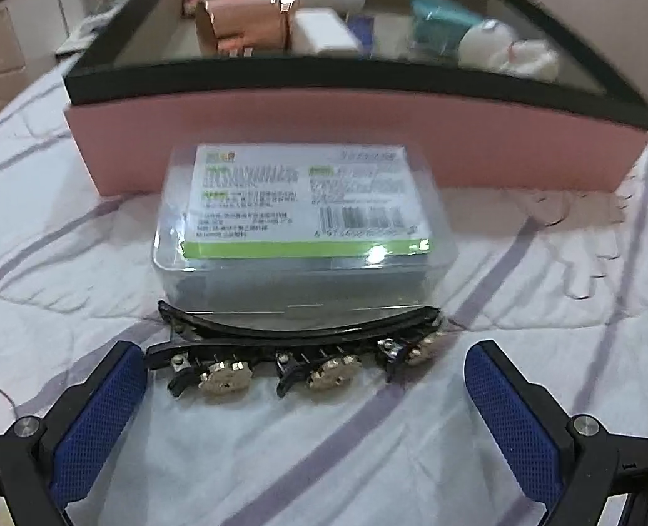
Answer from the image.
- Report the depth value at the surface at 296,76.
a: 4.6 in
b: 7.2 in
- a
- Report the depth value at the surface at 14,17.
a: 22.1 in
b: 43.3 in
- a
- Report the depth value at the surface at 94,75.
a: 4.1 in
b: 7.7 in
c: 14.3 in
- a
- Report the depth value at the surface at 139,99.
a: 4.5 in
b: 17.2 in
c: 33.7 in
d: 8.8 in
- a
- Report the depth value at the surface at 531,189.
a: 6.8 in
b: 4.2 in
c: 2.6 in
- a
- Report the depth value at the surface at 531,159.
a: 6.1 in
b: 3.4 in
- a
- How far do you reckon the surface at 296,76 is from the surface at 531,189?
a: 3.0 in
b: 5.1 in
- b
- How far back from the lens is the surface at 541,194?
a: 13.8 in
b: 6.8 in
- b
